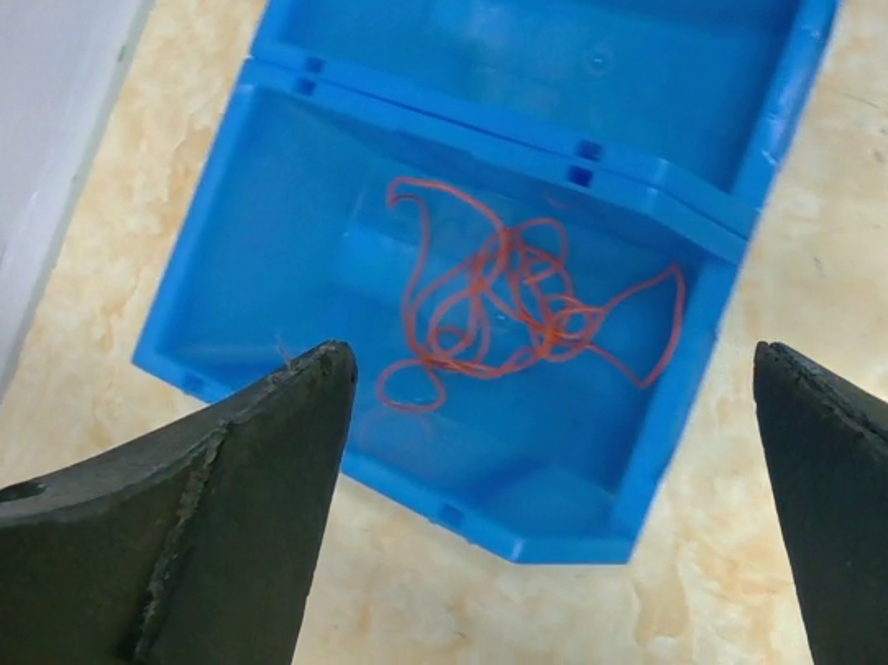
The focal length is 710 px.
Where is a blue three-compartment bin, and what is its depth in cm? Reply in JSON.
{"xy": [542, 36], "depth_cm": 40.5}
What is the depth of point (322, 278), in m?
0.41
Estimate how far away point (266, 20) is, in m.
0.33
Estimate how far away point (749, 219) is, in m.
0.31
